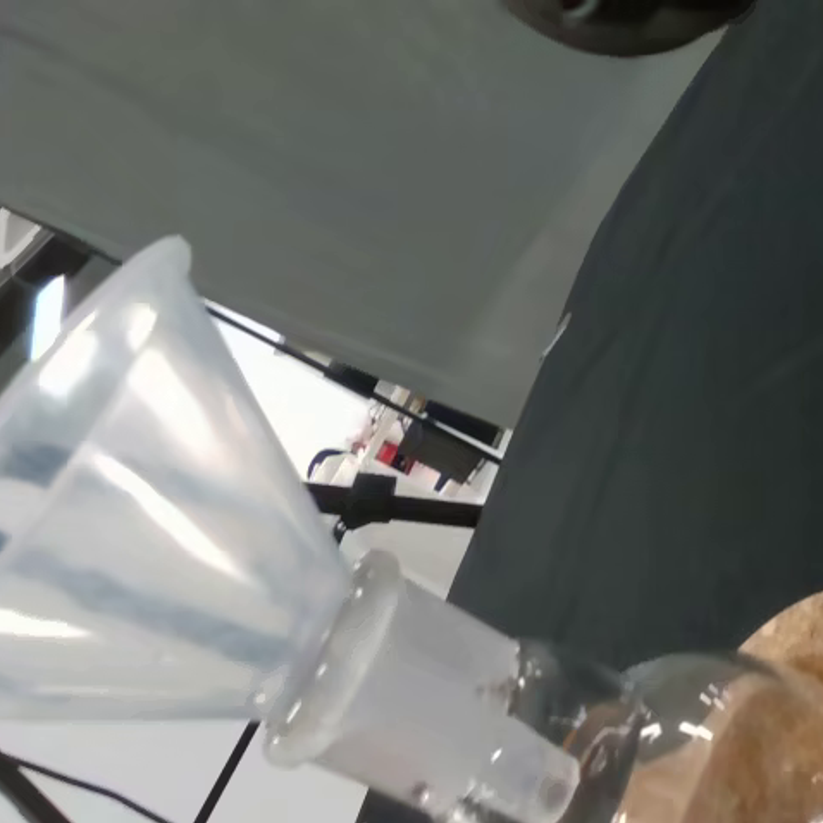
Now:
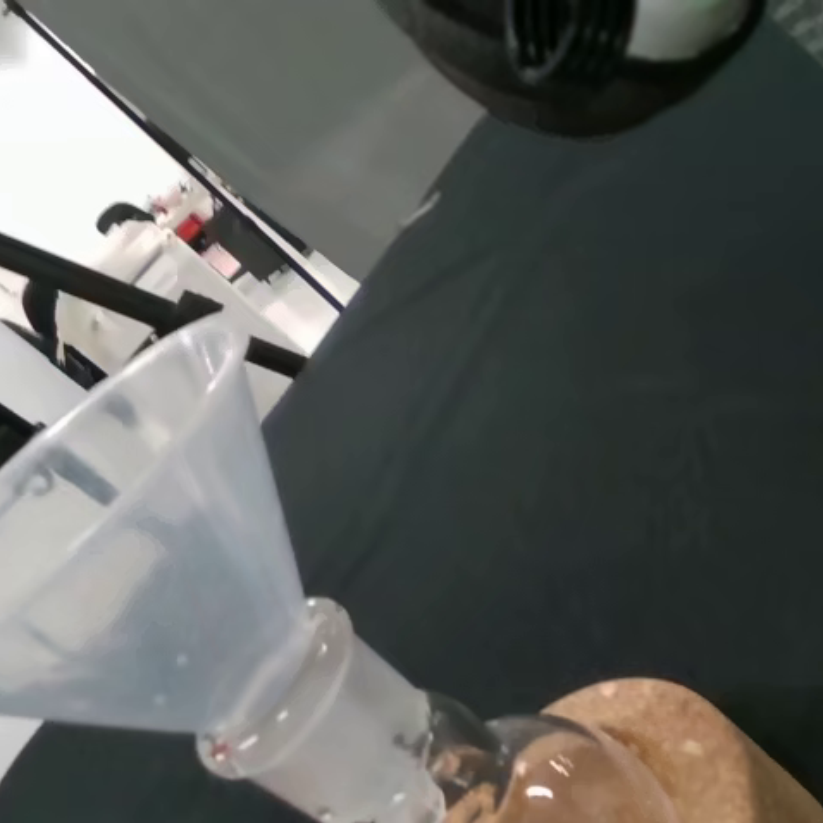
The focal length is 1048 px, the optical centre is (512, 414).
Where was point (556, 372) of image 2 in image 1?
[696, 400]
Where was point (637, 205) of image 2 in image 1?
[739, 222]
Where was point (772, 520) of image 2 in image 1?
out of view
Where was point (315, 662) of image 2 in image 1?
[351, 607]
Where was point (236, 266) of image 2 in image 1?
[438, 476]
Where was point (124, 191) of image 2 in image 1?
[324, 438]
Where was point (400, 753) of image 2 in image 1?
[487, 703]
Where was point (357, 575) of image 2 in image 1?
hidden
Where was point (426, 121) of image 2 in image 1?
[556, 272]
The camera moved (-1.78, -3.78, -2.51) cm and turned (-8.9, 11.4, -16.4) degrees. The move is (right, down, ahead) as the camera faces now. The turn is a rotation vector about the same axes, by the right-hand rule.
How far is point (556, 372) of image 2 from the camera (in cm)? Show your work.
Match in image 1: (696, 400)
Lens distortion: small
With the camera's turn undone = (696, 400) rotated by (8.9, -11.4, 16.4) degrees = (509, 262)
Shift in y = 262 - 372 = -110 px
Pixels from centre = 262 - 414 = -152 px
Depth = (focal length * move down - pixels from centre * move ahead) / shift = (1048 * (-3.78) - (-152) * (-2.51)) / (-110) = (-3961.44 - 381.52) / (-110) = -4342.96 / (-110) = 39.5 cm
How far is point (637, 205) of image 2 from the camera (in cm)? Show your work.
Match in image 1: (739, 222)
Lens distortion: small
With the camera's turn undone = (739, 222) rotated by (8.9, -11.4, 16.4) degrees = (602, 101)
Shift in y = 101 - 205 = -104 px
Pixels from centre = 101 - 414 = -313 px
Depth = (focal length * move down - pixels from centre * move ahead) / shift = (1048 * (-3.78) - (-313) * (-2.51)) / (-104) = (-3961.44 - 785.63) / (-104) = -4747.07 / (-104) = 45.6 cm
